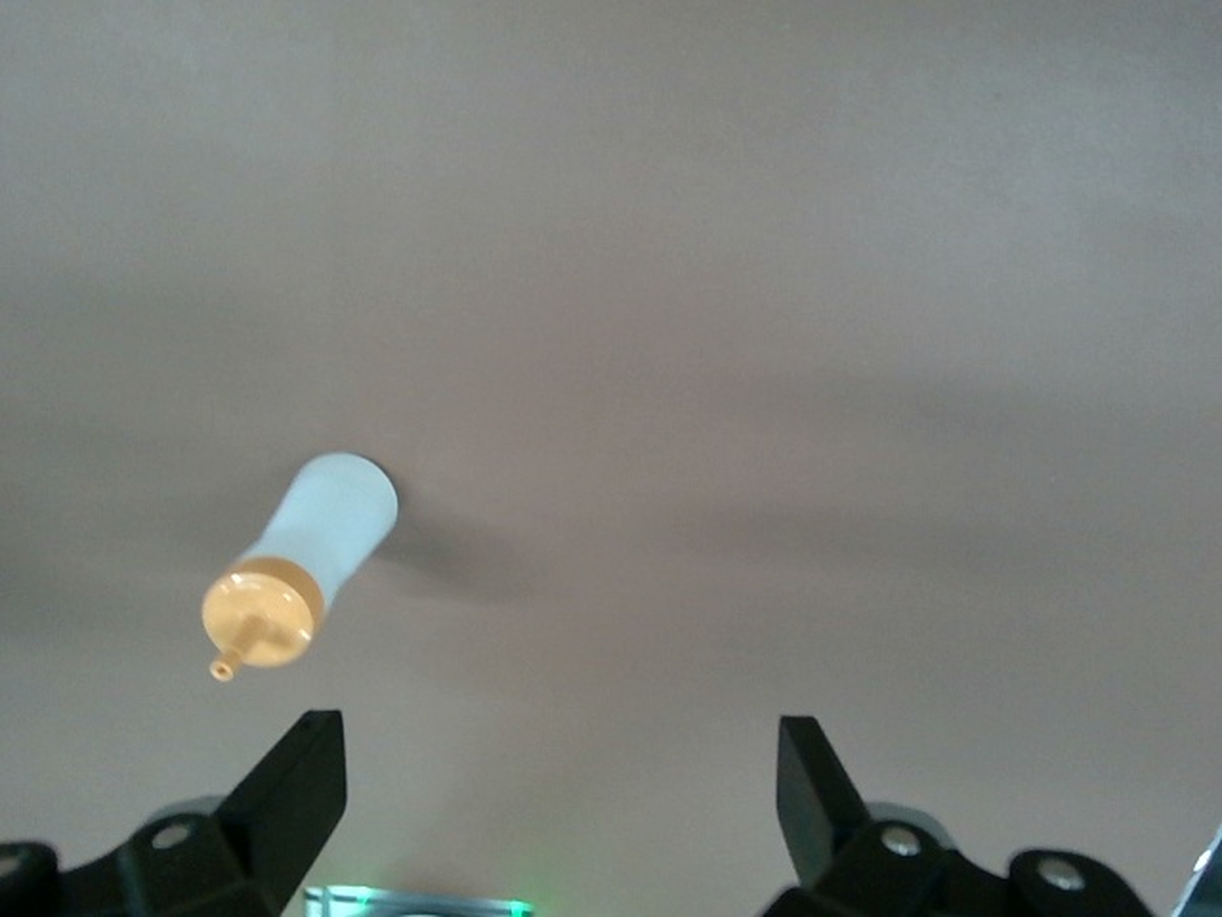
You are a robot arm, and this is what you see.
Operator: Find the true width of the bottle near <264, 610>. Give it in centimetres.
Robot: around 5.2 cm
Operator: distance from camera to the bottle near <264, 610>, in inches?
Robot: around 14.0 in
